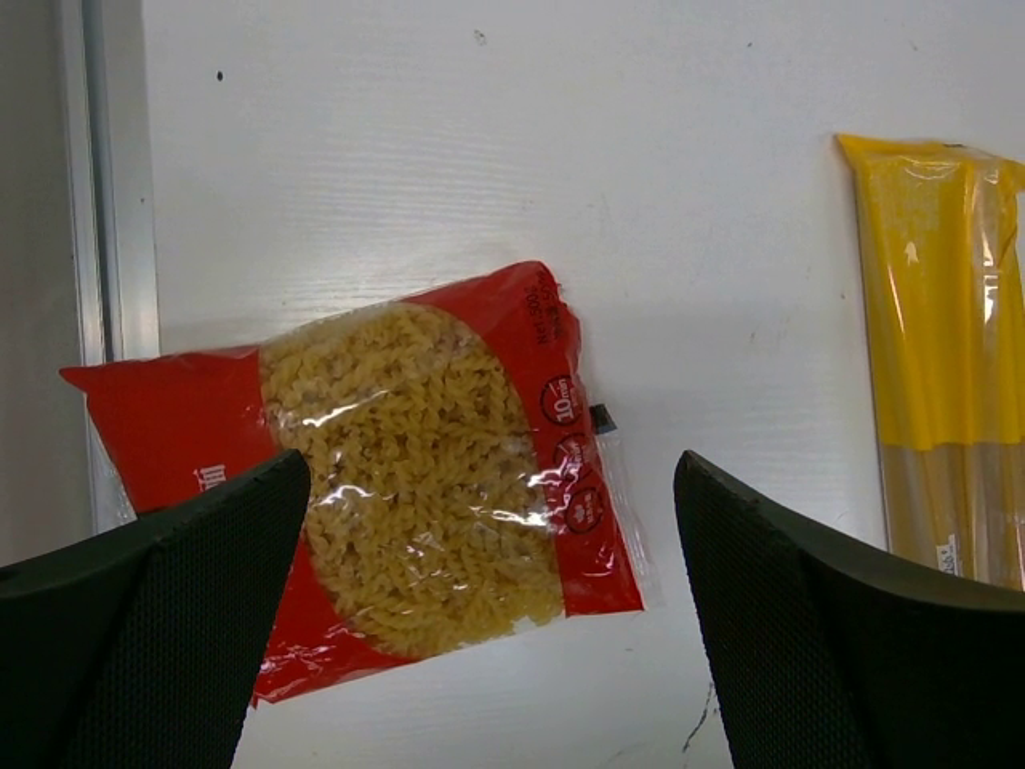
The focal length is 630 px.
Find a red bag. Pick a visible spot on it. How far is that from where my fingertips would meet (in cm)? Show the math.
Where the fingertips would meet: pixel (486, 460), depth ~ 14.9 cm
Red bag: pixel (460, 527), depth ~ 27.4 cm
Forward = object depth - fingertip depth = 27.4 - 14.9 = 12.5 cm
Right of the fingertips ~ -1.7 cm
Down from the fingertips ~ 4.3 cm
Straight-line distance = sqrt(forward**2 + right**2 + down**2) = sqrt(12.5**2 + (-1.7)**2 + 4.3**2) = 13.3 cm
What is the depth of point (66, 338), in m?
0.314
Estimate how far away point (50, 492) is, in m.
0.321
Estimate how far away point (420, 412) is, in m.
0.261
